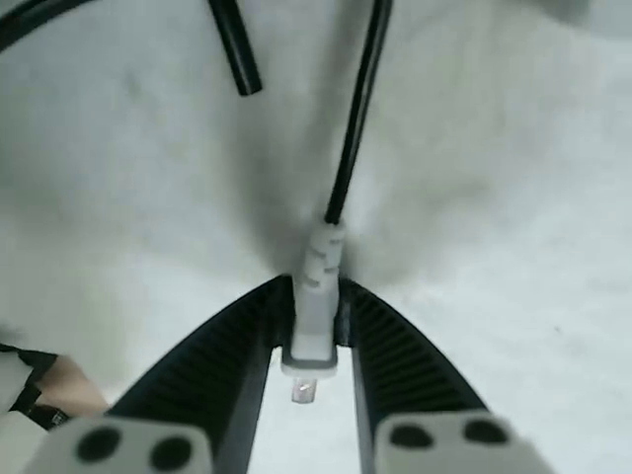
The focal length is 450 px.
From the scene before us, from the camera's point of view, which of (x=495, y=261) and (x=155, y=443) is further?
(x=495, y=261)

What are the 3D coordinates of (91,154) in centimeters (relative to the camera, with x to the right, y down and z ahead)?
(-5.6, -1.9, 11.5)

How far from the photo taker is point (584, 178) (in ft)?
0.342

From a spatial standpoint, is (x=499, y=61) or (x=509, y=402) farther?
(x=509, y=402)

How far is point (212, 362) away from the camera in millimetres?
96

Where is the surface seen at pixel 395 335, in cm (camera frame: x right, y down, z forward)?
(2.0, 2.4, 10.5)

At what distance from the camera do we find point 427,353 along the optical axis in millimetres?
98

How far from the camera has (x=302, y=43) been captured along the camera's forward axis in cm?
9.6

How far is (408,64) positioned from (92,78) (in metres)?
0.072

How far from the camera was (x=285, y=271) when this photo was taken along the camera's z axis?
12.7cm

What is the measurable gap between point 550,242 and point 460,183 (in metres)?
0.029

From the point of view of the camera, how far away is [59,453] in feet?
0.228

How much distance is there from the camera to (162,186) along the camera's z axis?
0.117 m

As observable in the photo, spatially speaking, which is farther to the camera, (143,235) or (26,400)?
(26,400)

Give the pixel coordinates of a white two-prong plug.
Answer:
[313,331]

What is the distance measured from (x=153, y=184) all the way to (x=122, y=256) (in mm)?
27

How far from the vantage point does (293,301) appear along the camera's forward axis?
0.123 meters

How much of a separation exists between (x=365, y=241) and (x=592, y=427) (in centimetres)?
10.1
